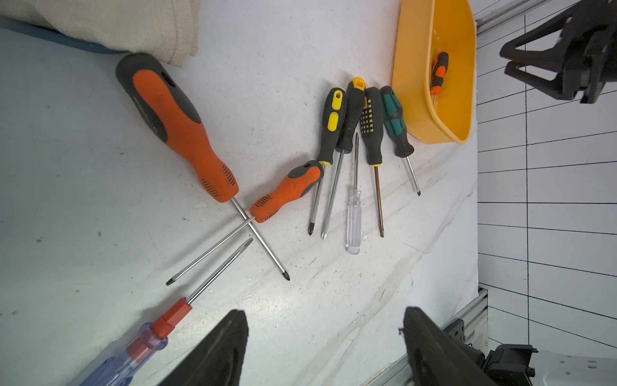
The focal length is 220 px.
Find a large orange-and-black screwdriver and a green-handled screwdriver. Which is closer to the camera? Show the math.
Large orange-and-black screwdriver: pixel (168, 111), depth ~ 13.5 cm
Green-handled screwdriver: pixel (393, 109), depth ~ 29.6 cm
Compare the depths: 13.5 < 29.6
Closer to the camera: large orange-and-black screwdriver
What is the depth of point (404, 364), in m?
0.36
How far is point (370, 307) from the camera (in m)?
0.31
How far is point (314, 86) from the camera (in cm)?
24.5
